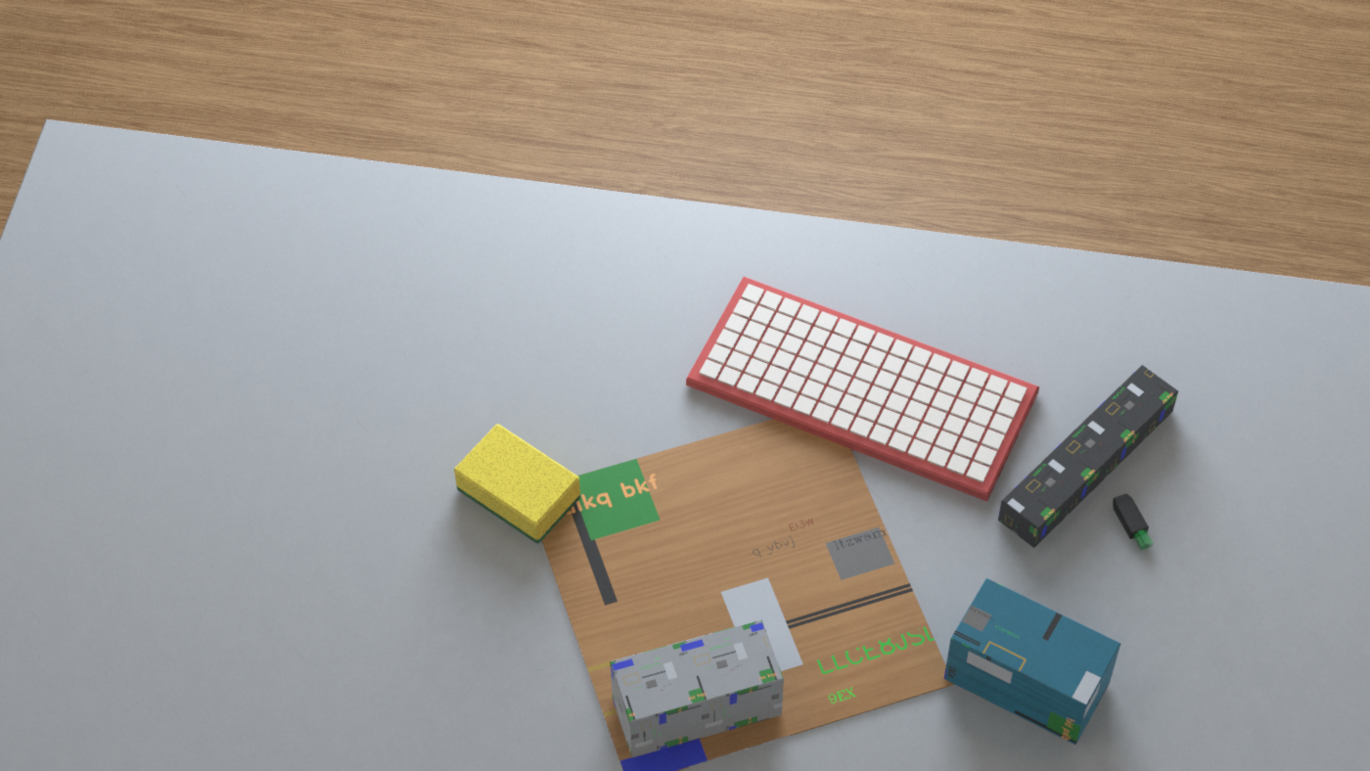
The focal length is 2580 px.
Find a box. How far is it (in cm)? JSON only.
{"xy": [1030, 660], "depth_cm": 216.0}
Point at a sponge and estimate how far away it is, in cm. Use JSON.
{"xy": [518, 483], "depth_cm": 230.7}
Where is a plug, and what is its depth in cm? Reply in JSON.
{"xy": [1132, 521], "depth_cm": 231.0}
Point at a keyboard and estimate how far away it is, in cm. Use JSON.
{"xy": [864, 387], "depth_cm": 238.5}
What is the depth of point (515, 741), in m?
2.209
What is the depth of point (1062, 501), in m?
2.294
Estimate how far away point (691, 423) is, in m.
2.385
